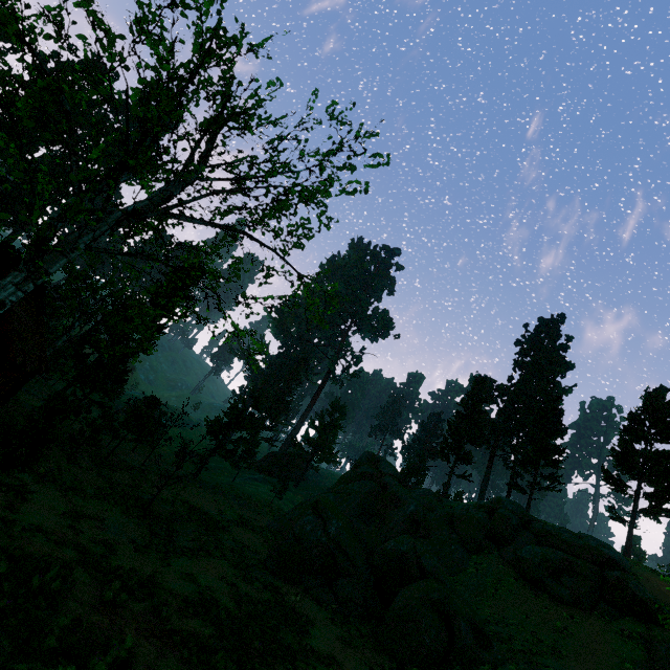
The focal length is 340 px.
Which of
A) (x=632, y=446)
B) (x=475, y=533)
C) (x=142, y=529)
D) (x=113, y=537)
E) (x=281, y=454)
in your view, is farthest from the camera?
(x=281, y=454)

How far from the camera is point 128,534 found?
1608cm

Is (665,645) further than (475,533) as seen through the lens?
No

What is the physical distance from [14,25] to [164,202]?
524 cm

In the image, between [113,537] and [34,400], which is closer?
[113,537]

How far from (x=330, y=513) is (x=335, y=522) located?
0.67 meters

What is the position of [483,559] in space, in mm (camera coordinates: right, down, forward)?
(11352, 17208, 25672)

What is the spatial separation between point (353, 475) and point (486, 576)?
1629cm

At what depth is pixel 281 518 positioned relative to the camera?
102ft

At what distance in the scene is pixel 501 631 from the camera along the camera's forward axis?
64.5 feet

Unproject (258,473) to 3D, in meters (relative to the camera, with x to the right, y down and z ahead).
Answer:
(-14.10, 25.43, 61.41)

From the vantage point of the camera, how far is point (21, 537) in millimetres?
9984

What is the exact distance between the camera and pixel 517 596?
2214 centimetres

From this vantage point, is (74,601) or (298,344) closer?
(74,601)

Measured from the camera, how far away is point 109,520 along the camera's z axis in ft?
53.5

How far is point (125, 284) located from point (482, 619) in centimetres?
3525

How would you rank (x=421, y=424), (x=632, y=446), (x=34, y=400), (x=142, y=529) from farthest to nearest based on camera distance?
(x=421, y=424) > (x=34, y=400) > (x=632, y=446) > (x=142, y=529)

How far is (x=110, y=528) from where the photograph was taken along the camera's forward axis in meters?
15.8

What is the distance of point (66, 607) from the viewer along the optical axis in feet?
25.4

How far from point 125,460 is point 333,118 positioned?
35.9 metres

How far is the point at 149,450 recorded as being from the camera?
155 ft

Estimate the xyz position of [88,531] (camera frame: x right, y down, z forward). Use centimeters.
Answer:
(-1057, 841, 1436)

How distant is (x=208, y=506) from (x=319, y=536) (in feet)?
41.5
